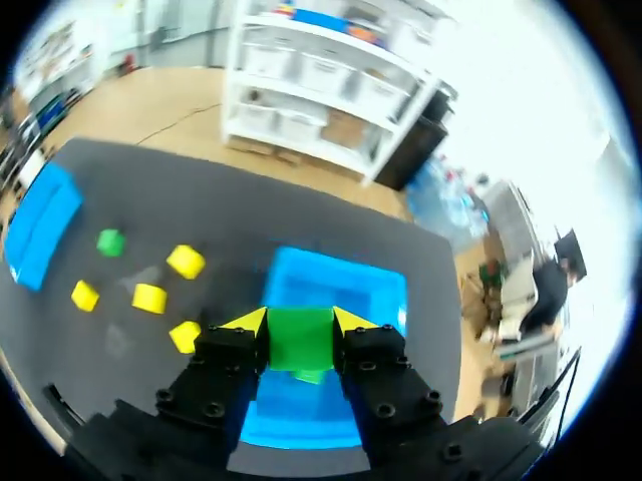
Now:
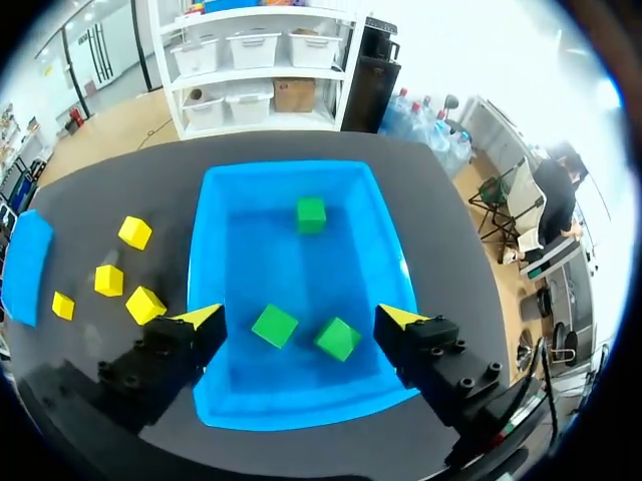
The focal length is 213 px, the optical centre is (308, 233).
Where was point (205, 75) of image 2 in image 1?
[268, 80]
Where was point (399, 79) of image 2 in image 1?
[442, 144]
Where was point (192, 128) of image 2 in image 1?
[238, 124]
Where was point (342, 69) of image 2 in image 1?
[396, 121]
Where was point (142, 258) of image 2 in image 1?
[188, 284]
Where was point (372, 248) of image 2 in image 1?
hidden
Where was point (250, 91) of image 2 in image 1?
[304, 111]
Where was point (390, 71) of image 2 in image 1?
[437, 135]
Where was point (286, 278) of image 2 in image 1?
hidden
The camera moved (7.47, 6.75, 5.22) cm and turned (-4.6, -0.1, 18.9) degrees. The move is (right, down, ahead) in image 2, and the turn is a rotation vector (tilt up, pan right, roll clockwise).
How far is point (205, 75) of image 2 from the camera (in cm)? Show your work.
Same point in image 1: (268, 80)
Lens distortion: too large to triangulate
Depth by eye ≈ 86.2 cm
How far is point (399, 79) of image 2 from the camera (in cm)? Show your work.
Same point in image 1: (442, 144)
Lens distortion: too large to triangulate
Depth by eye ≈ 126.3 cm
